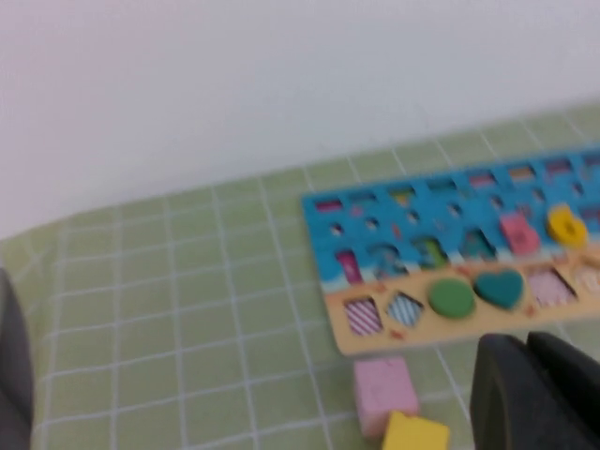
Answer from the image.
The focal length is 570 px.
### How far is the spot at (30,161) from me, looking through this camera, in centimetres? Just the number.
55.0

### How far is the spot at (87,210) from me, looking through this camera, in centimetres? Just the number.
57.8

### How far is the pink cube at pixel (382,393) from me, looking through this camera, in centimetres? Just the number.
36.7

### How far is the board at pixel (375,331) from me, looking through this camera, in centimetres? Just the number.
44.1

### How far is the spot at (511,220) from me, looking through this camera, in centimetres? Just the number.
50.2

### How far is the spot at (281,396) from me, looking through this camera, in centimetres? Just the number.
41.1

